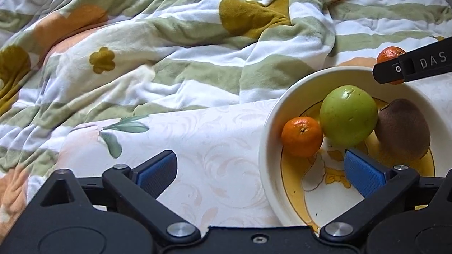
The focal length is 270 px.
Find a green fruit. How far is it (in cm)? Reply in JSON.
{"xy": [349, 112], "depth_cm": 21.5}
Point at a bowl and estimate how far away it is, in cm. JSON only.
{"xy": [311, 191], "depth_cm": 21.6}
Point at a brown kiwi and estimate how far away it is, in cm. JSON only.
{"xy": [402, 131], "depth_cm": 21.2}
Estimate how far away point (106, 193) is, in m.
0.08
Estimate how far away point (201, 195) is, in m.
0.22
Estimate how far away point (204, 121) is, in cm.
27.2
